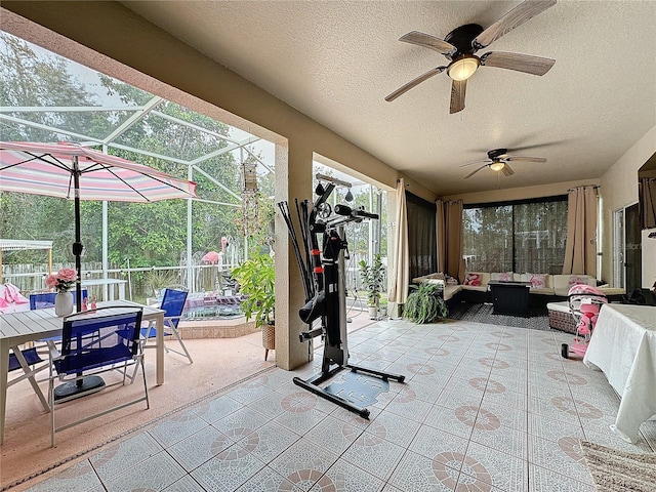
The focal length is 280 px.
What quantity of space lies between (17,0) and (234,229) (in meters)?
5.87

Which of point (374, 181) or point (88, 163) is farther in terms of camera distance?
point (374, 181)

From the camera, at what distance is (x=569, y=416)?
201 centimetres

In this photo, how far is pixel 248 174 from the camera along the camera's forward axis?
11.2ft

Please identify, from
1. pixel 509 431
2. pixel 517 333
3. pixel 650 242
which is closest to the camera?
pixel 509 431

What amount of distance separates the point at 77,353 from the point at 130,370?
3.64ft

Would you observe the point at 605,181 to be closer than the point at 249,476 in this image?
No

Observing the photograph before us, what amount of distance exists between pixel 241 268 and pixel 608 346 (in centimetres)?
348

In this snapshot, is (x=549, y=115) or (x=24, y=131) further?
(x=24, y=131)

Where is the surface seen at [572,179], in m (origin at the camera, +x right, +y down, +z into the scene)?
(5.16, -1.40, 5.85)

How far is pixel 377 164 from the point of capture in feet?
14.6

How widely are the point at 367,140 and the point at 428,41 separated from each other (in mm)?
2107

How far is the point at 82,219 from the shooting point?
5.71m

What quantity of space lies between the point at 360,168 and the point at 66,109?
150 inches

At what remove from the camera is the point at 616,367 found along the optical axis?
2035 millimetres

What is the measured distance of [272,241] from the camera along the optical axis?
3.14 metres

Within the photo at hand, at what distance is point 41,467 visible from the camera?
5.10 ft

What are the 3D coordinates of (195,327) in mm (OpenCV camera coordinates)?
(-1816, 1115, 3789)

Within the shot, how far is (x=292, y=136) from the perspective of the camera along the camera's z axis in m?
2.83

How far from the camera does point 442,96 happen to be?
8.68ft

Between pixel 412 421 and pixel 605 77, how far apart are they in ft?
10.5

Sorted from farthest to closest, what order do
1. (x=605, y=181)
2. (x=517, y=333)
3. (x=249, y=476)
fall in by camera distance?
(x=605, y=181) → (x=517, y=333) → (x=249, y=476)

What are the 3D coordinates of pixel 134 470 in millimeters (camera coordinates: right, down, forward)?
(-1066, 1242, 1528)
